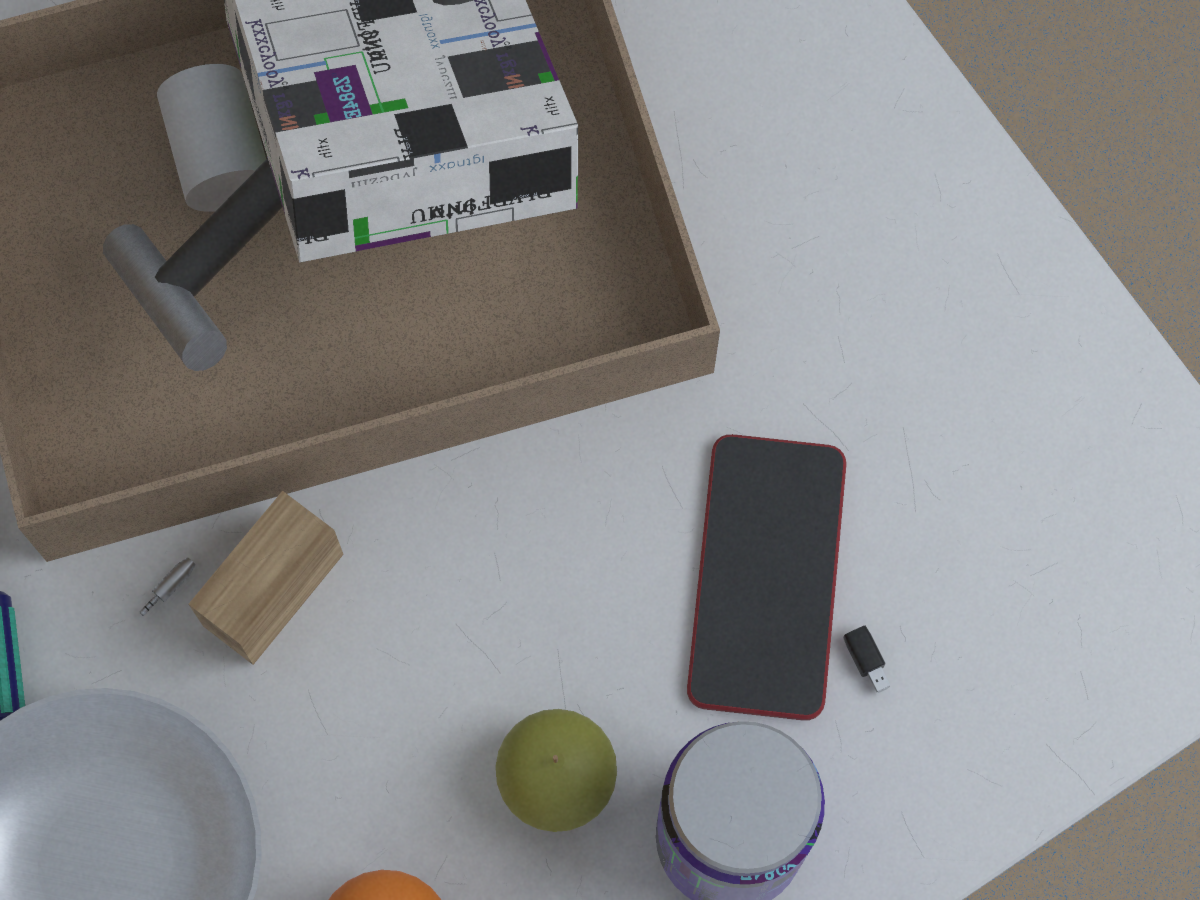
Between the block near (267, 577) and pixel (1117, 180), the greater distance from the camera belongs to pixel (1117, 180).
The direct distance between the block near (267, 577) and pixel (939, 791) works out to 0.39 m.
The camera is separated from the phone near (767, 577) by 1.43 m.
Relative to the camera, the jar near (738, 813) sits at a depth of 1.25 m.
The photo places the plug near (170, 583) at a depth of 1.43 m.
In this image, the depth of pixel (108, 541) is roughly 1.44 m.
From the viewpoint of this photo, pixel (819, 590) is 1.43 m away.
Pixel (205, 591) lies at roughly 1.38 m from the camera.
